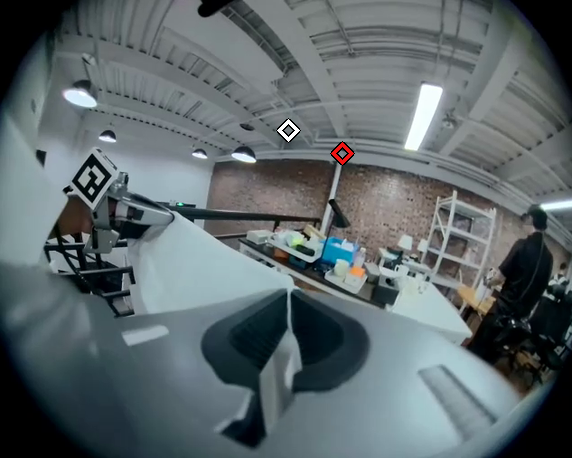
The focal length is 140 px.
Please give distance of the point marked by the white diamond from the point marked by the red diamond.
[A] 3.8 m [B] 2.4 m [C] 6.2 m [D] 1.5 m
[D] 1.5 m
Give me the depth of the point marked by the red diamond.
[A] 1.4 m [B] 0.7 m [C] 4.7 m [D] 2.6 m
[D] 2.6 m
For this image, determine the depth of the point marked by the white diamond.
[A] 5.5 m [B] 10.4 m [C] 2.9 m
[C] 2.9 m
